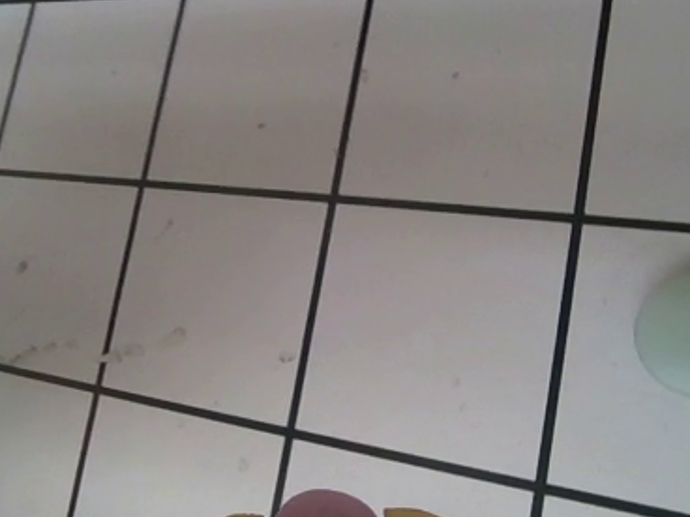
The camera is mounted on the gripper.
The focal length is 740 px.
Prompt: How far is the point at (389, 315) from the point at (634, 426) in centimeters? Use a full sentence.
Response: The distance from the point at (389, 315) to the point at (634, 426) is 9.8 centimeters.

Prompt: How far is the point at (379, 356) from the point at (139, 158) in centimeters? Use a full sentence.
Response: The distance from the point at (379, 356) to the point at (139, 158) is 15.7 centimeters.

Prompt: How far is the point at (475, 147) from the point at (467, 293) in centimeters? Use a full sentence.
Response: The distance from the point at (475, 147) to the point at (467, 293) is 6.0 centimeters.

